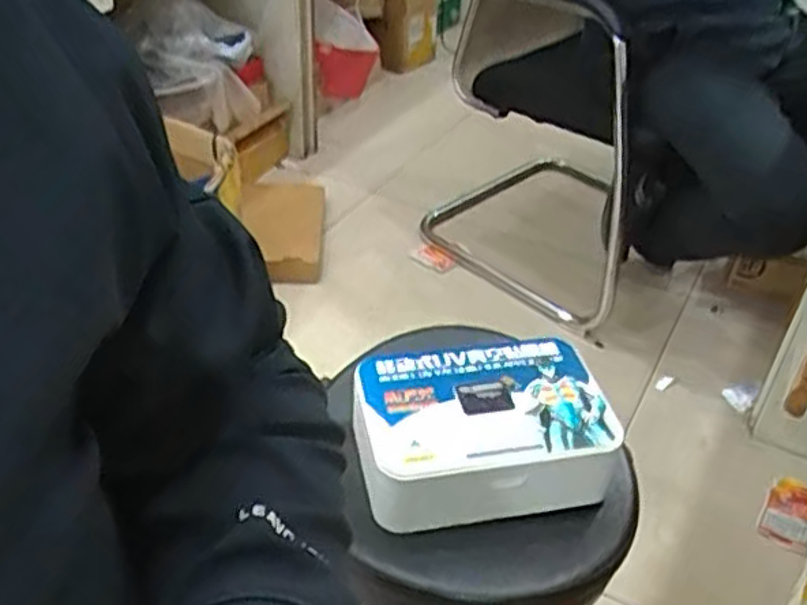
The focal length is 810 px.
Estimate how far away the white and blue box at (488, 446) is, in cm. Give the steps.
Edge pixels: (353, 431), (623, 431)
Physical span ≈ 25.6 cm
Span in pixels = 623 − 353 = 270 px
Distance = focal length × physical span ÷ span in pixels = 810 × 25.6 ÷ 270 = 76.8 cm
